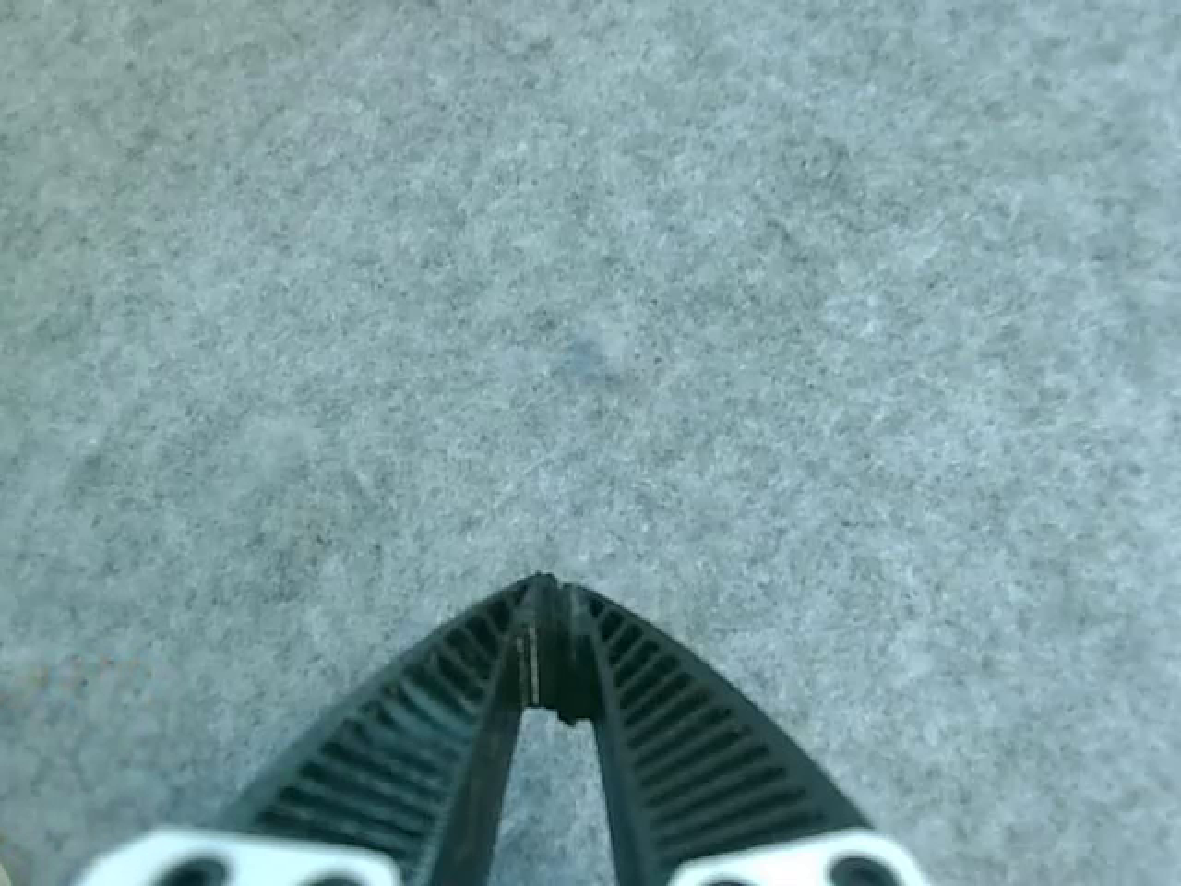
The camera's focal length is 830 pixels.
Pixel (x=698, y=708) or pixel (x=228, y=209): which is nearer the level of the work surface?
pixel (x=228, y=209)
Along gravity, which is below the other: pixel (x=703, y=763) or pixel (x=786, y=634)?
pixel (x=786, y=634)
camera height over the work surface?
16.0 cm
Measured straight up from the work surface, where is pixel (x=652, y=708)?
5.6 cm
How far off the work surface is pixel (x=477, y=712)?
6.3 cm
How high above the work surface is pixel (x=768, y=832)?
7.0 cm
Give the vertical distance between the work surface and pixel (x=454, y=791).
7.2 cm
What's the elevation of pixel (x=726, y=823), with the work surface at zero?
6.9 cm
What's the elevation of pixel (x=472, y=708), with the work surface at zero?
6.2 cm
